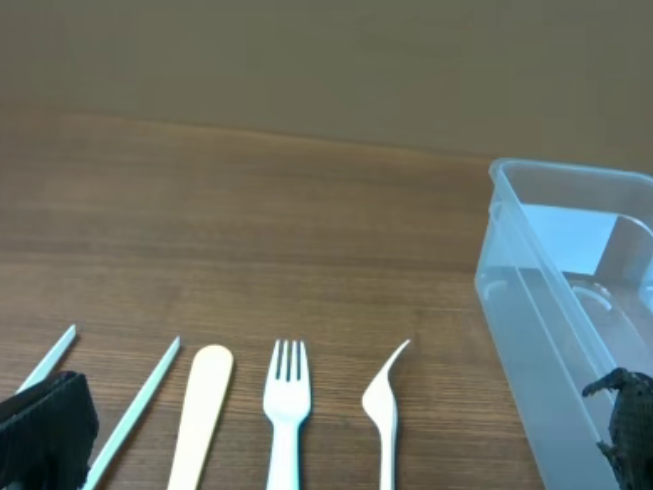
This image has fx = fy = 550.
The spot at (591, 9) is 18 cm above the table.
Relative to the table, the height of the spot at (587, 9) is 18 cm.
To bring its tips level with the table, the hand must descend 17 cm.
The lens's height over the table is 25 cm.
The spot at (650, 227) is 7 cm above the table.
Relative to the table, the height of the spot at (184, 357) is 0 cm.
